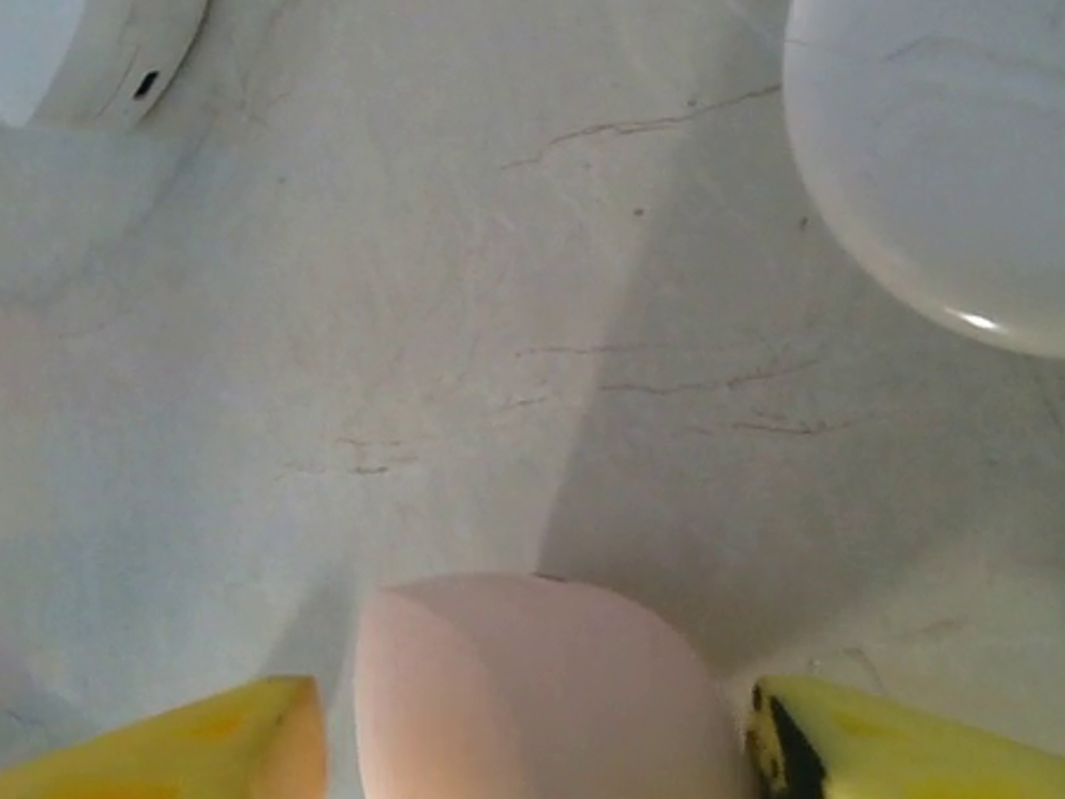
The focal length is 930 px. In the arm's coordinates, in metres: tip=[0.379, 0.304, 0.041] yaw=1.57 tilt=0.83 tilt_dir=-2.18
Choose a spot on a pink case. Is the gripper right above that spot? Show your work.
Pink case: pixel (543, 762)
Spot straight below the gripper: (533, 724)
Offset right in the image ≈ 0.004 m
Offset up in the image ≈ -0.002 m
Image right, in the arm's axes = (cos(yaw), sin(yaw)) = (cos(1.57), sin(1.57)) = (0.001, 1.000)
Image up, in the arm's axes = (-sin(yaw), cos(yaw)) = (-1.000, 0.001)
Move = offset right × image right + offset up × image up = 0.004 × (0.001, 1.000) + (-0.002) × (-1.000, 0.001) = (0.002, 0.004) m
New position = tip + move = (0.379, 0.304) + (0.002, 0.004) = (0.381, 0.308) m
Distance to move = √(0.002² + 0.004²) = 0.004 m
Lined up (within 0.02 m)? 0.004 < 0.02, so yes
